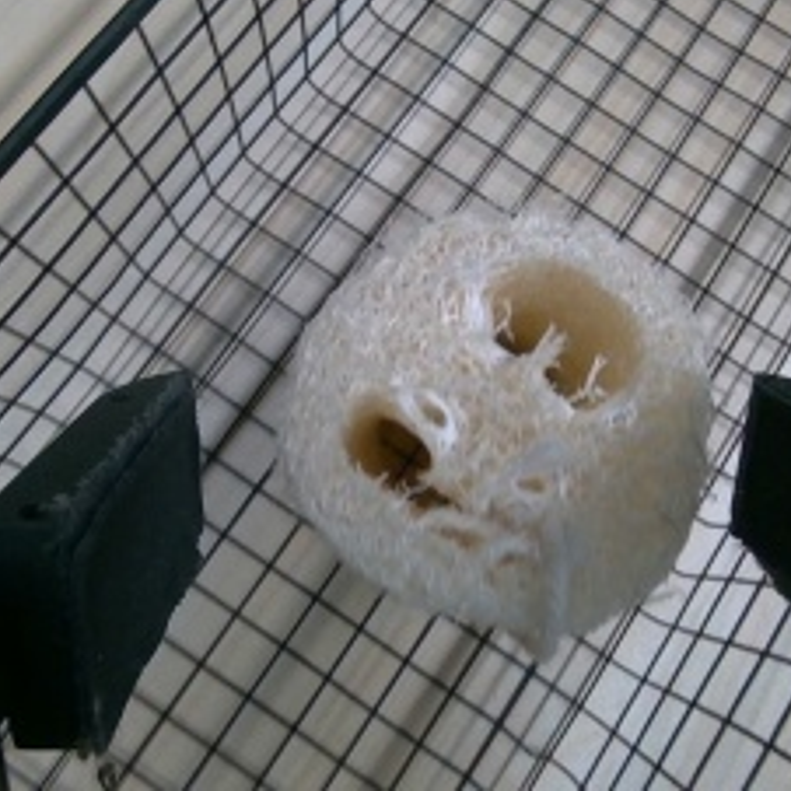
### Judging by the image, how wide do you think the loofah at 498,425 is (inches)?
Approximately 2.3 inches

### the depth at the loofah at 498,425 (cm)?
Approximately 10.2 centimeters

